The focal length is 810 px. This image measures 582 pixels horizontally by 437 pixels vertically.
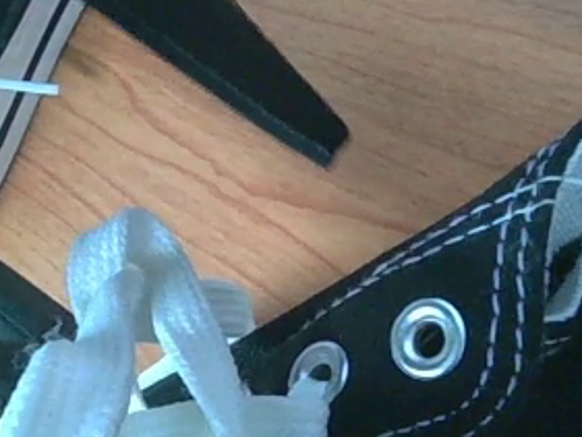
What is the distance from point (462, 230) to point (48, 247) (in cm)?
14.6

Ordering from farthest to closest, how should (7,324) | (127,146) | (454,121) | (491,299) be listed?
(127,146), (454,121), (7,324), (491,299)

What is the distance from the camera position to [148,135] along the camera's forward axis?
21.3 cm

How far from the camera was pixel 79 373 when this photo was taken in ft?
0.265

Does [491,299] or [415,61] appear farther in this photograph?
[415,61]

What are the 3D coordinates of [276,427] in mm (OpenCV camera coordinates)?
(-2, 26, 100)

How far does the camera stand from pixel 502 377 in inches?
3.79

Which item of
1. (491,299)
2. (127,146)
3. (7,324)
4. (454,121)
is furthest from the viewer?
(127,146)

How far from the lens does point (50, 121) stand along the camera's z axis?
23.2 centimetres

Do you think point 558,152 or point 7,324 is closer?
point 558,152

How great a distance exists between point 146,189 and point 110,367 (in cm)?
12.8

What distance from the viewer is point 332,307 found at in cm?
11.2

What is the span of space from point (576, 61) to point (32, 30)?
0.467ft

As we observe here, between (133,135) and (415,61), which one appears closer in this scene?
(415,61)

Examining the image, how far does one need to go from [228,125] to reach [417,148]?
1.98 inches

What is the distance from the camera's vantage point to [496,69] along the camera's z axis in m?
0.172

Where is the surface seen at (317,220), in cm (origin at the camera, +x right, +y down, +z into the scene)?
(0.6, 0.0, 18.2)

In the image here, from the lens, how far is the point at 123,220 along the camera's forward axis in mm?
112

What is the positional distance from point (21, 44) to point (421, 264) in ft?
0.513

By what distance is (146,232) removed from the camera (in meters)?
0.114

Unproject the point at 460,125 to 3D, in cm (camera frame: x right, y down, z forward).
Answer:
(3.5, -2.0, 17.3)

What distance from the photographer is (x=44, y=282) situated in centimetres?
21.6
